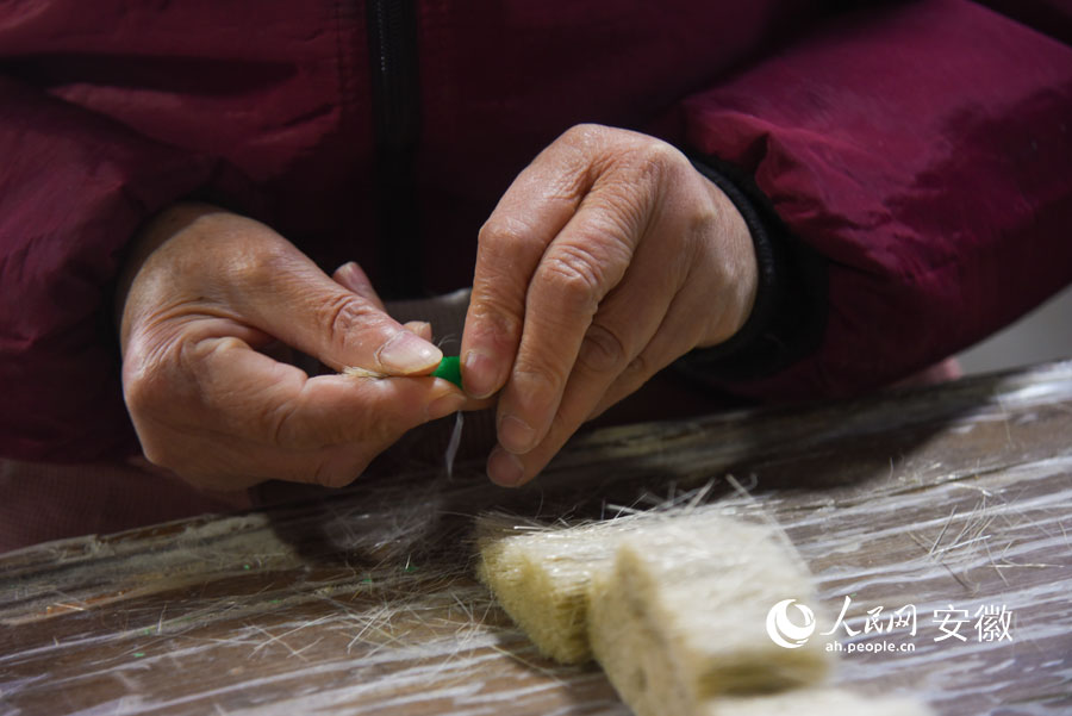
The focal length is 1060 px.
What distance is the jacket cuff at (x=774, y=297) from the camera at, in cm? The jacket cuff at (x=774, y=297) appears at a camera distance of 42.3 cm.
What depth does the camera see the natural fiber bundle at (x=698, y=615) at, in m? Relative to the camera, the natural fiber bundle at (x=698, y=615) sits at a depth of 0.264 m.
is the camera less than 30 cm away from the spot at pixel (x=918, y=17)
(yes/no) no
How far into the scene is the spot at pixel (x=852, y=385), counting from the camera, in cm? Seen from the camera, the spot at pixel (x=852, y=385) lies at a depth of 44.9 cm.
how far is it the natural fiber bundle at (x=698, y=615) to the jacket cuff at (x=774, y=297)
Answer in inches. Going straight from the natural fiber bundle at (x=698, y=615) to the jacket cuff at (x=774, y=297) covers 7.5 in.
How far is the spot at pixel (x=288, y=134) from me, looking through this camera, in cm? Looking through the camera, the spot at pixel (x=288, y=134) is about 40.6 cm away.
